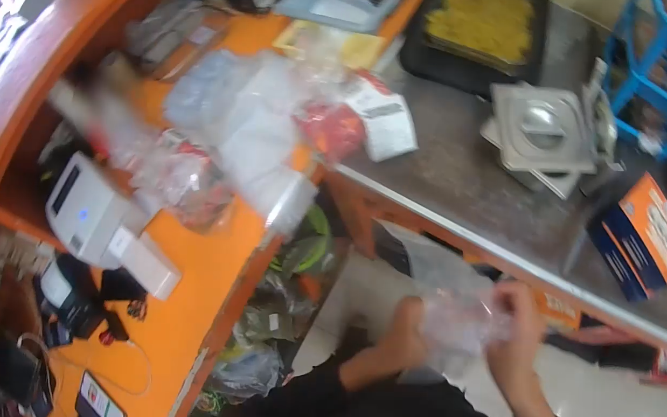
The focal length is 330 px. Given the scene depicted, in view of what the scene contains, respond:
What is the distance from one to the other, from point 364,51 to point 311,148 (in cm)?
25.8

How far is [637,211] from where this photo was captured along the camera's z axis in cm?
35.8

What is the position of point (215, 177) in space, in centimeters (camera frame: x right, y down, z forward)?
(-21.6, -5.3, 58.3)

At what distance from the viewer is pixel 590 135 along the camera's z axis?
46.2 centimetres

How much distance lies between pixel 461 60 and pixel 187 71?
0.698 metres

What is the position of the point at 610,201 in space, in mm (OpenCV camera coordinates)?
(527, 1, 476)

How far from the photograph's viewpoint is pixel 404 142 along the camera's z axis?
1.866 feet

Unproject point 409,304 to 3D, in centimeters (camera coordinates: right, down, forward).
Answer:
(7.3, 9.7, 31.6)

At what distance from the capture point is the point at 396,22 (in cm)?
67.9

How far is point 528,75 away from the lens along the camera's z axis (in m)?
0.584

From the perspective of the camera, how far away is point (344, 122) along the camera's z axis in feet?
1.890

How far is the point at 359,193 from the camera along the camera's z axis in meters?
0.773

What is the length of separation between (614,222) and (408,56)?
551 mm

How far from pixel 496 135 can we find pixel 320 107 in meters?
0.311

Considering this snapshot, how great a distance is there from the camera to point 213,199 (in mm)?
599

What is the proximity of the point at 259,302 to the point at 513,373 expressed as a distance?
898mm

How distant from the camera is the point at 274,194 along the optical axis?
2.120ft

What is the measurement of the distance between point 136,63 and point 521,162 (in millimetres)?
1020
